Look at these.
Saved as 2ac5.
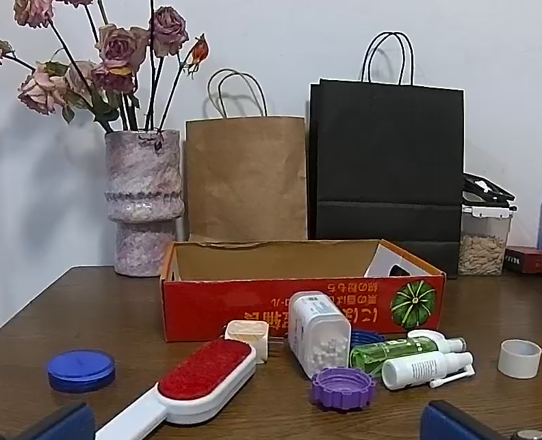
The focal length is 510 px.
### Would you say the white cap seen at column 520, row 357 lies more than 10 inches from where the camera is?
Yep

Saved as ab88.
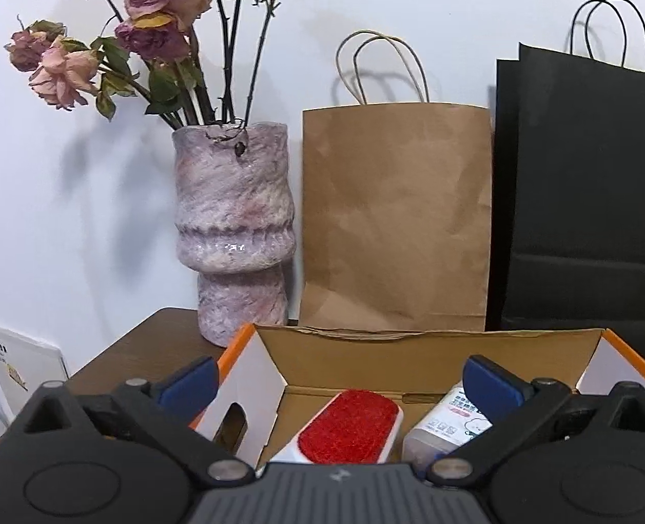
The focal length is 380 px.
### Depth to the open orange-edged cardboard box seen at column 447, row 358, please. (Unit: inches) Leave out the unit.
12

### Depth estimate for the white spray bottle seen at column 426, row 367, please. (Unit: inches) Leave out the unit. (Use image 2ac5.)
17

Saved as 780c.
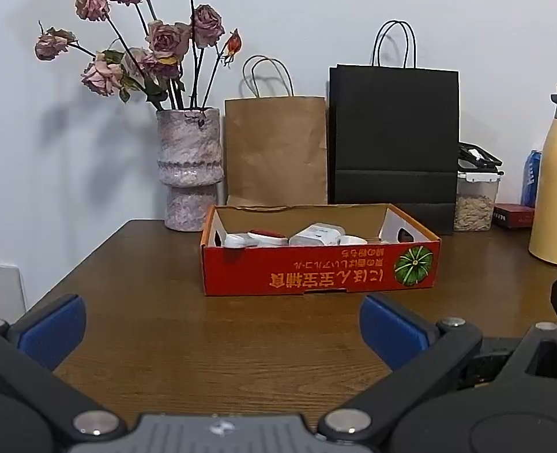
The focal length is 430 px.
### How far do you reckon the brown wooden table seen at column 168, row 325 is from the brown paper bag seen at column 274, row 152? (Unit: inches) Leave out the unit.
18

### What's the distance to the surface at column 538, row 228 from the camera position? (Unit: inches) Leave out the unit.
27

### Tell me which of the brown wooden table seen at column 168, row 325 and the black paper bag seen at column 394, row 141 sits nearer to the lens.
brown wooden table

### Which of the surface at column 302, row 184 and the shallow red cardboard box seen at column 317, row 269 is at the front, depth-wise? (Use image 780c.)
shallow red cardboard box seen at column 317, row 269

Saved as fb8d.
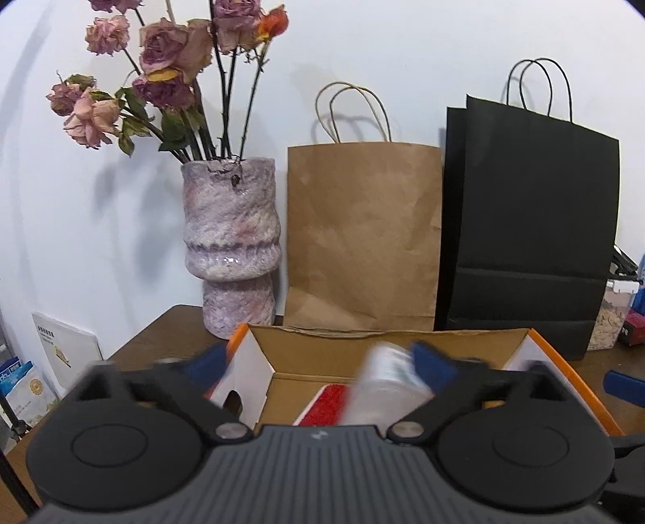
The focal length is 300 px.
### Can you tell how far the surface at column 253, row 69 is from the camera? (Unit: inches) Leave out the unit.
15

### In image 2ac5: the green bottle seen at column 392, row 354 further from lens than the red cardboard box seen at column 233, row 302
Nope

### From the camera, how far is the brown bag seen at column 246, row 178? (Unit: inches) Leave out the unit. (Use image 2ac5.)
34

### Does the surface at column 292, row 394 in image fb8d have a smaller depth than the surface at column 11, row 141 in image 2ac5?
Yep

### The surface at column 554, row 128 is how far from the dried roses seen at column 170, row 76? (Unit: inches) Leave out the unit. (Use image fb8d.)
17

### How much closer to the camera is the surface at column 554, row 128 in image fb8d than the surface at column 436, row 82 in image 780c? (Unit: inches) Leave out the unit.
20

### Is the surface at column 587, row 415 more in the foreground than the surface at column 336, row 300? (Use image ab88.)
Yep

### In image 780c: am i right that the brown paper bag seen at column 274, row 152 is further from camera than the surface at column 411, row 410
Yep

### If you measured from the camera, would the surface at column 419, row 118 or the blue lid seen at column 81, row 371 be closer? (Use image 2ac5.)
blue lid seen at column 81, row 371

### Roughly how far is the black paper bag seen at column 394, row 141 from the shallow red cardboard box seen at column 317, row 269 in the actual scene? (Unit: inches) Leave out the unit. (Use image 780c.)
14

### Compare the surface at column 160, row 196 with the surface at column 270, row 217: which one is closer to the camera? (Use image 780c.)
surface at column 270, row 217

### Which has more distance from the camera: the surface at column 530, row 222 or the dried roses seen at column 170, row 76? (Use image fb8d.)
surface at column 530, row 222

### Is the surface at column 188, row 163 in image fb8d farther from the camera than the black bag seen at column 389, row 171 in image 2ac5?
Nope

